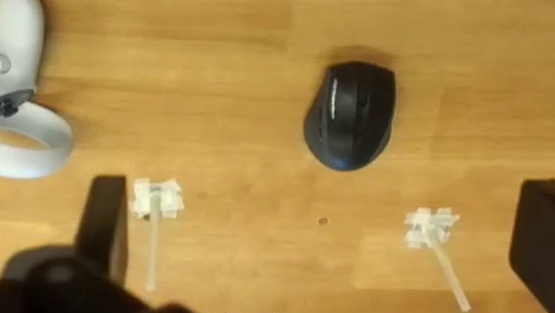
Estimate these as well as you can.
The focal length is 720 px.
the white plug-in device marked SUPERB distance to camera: not found
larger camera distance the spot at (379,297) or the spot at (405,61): the spot at (379,297)
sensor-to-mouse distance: 0.578 m
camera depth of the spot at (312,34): 0.564 m
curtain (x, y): no curtain in view
